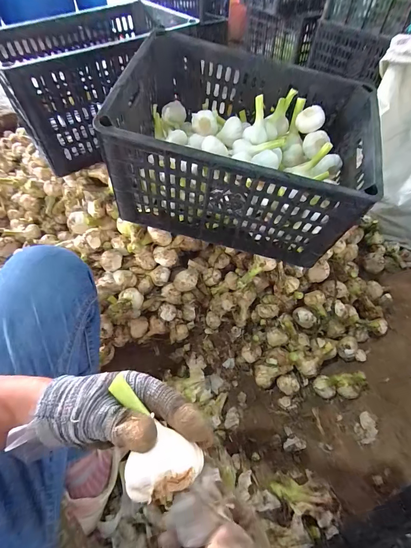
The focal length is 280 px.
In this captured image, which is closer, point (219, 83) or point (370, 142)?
point (370, 142)

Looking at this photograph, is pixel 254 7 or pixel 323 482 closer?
pixel 323 482

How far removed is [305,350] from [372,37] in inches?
39.84

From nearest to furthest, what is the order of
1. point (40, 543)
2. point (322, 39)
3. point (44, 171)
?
1. point (40, 543)
2. point (44, 171)
3. point (322, 39)

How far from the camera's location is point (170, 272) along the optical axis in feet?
2.287

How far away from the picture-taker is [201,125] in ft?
1.788

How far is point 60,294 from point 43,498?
0.241 metres

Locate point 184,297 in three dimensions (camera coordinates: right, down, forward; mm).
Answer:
(-51, 57, 676)

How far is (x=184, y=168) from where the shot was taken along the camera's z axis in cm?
45.4

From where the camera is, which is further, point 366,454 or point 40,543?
point 366,454

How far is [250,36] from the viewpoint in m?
1.292

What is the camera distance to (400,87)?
0.724 meters

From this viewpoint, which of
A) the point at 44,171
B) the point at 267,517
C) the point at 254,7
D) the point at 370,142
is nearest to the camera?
the point at 370,142

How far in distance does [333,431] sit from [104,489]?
0.483 metres

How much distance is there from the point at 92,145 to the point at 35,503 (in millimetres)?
666

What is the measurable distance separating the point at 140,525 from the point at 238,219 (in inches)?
23.12

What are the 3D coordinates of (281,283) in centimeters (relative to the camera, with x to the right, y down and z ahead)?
(17.3, 2.1, 63.0)

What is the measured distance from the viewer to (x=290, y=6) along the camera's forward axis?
1.033 m

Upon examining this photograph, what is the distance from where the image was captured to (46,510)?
0.306m

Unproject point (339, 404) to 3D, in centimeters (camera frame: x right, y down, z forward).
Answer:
(31.4, 30.6, 65.2)

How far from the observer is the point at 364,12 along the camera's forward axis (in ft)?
2.832

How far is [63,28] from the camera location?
25.45 inches

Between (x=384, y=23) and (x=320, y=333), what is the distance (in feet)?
3.176
